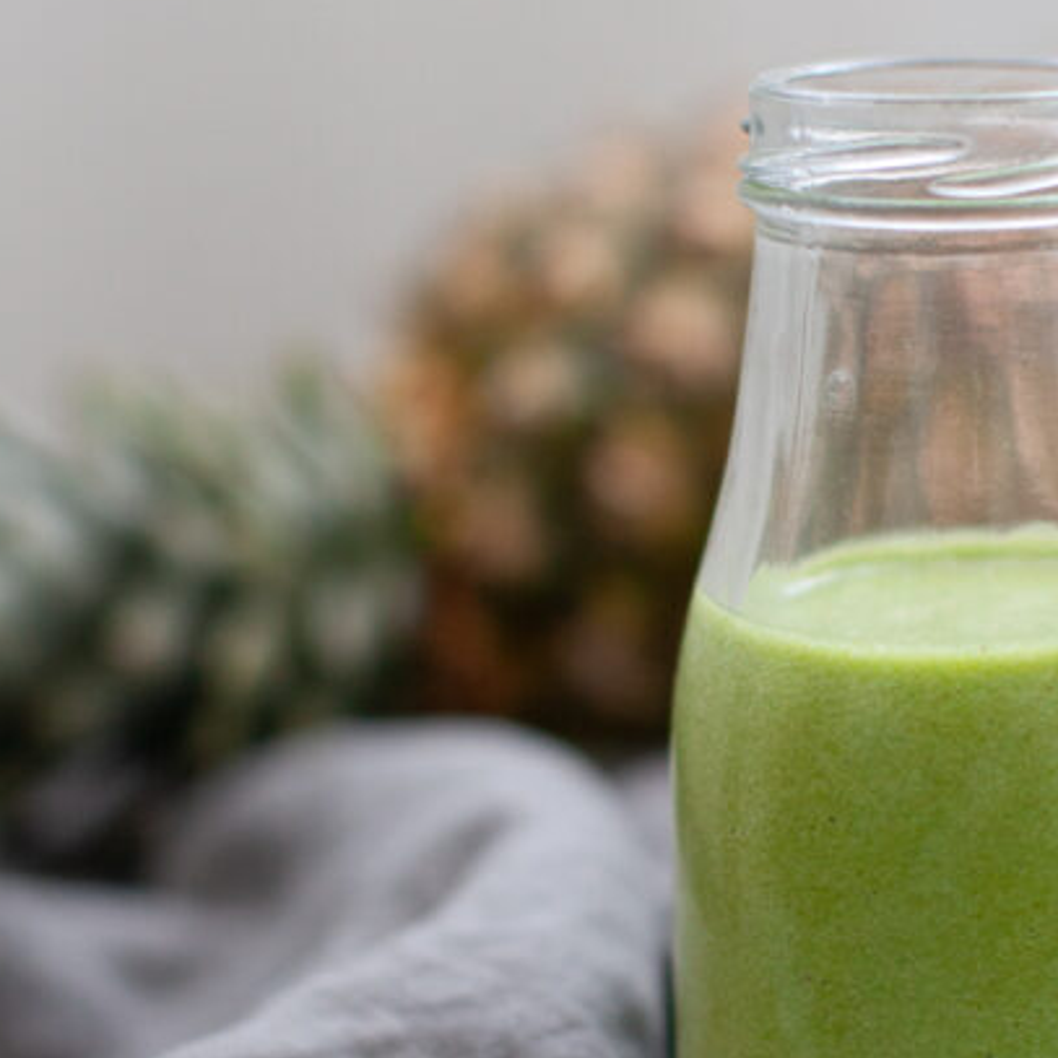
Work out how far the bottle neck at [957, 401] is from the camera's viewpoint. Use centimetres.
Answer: 48.9
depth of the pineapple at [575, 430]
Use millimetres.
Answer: 759
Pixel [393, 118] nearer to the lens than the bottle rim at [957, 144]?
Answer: no
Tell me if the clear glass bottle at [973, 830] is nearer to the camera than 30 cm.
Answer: no
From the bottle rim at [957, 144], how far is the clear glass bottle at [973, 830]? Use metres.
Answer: 0.072
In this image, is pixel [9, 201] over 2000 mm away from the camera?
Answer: no
